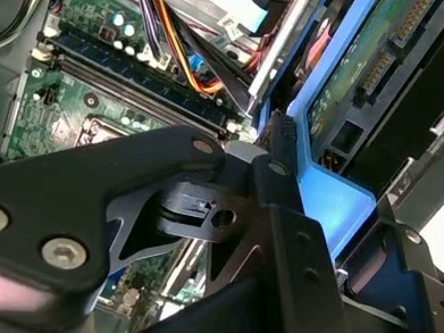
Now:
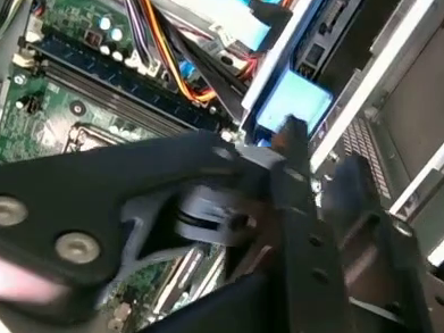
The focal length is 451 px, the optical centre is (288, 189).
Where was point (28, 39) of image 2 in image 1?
[47, 34]
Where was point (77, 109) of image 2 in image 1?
[91, 101]
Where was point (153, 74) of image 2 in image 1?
[164, 67]
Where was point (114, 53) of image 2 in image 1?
[126, 48]
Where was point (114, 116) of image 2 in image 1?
[125, 108]
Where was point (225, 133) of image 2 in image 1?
[231, 124]
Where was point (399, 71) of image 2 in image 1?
hidden
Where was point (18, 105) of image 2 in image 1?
[35, 97]
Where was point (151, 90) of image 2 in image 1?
[161, 82]
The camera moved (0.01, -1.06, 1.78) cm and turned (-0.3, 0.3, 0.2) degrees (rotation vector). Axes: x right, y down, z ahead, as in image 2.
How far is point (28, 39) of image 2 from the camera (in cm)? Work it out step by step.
In image 1: (47, 34)
Lens distortion: small
With the camera's turn undone = (47, 34) rotated by (0.3, -0.3, -0.2) degrees = (43, 32)
Disparity in x = 43 - 28 = 15 px
Pixels from centre = 43 - 288 = -245 px
Depth = (focal length * move right - pixels from centre * move ahead) / disparity = (451 * 0.01 - (-245) * 1.78) / 15 = (4.51 - (-436.1)) / 15 = 440.61 / 15 = 29.4 cm
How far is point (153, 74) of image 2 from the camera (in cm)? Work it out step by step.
In image 1: (164, 67)
Lens distortion: small
With the camera's turn undone = (164, 67) rotated by (0.3, -0.3, -0.2) degrees = (161, 65)
Disparity in y = 65 - 74 = -9 px, too small to triangulate
Depth by eye: about 30.3 cm
